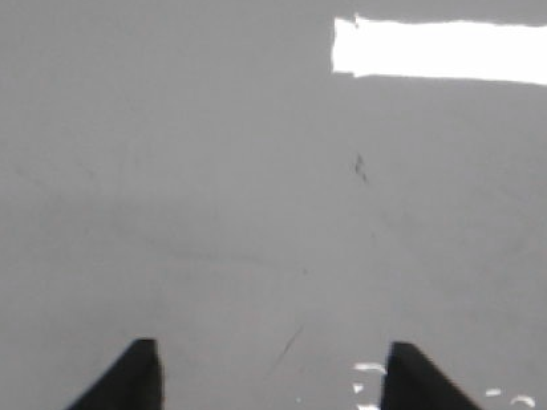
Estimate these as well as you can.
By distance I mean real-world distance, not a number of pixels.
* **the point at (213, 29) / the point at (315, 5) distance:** 3.3 cm.
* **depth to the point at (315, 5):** 20.3 cm.
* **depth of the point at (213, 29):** 20.1 cm.
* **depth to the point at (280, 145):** 19.6 cm.
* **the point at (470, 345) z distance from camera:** 18.6 cm.
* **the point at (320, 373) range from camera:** 18.4 cm.
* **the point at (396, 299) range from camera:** 18.8 cm.
